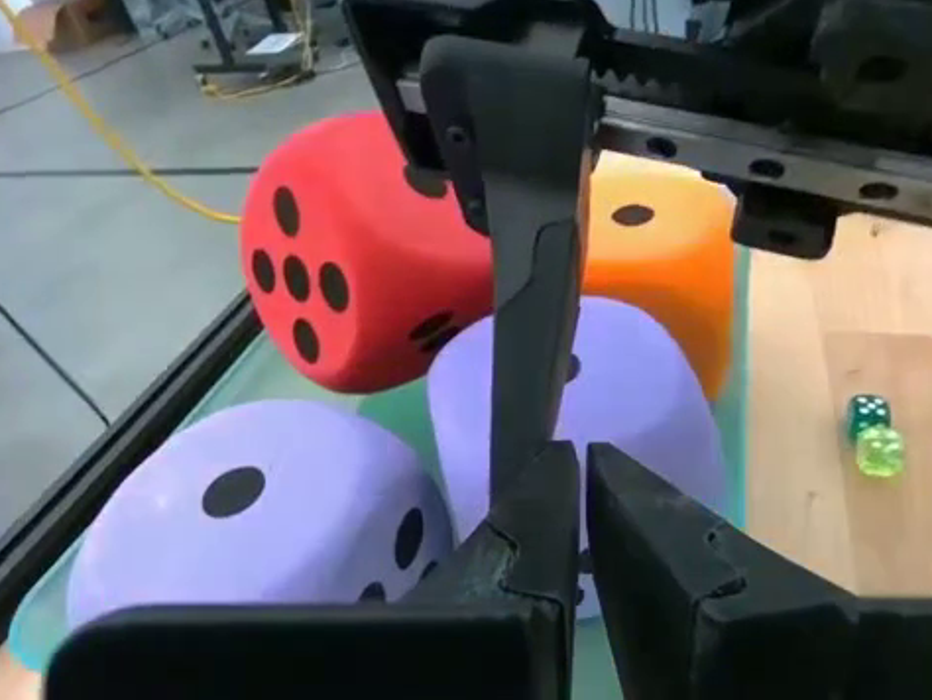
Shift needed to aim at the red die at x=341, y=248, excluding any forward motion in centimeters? 6.7 cm to the left; 1.7 cm up
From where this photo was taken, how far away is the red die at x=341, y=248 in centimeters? approx. 20.4 cm
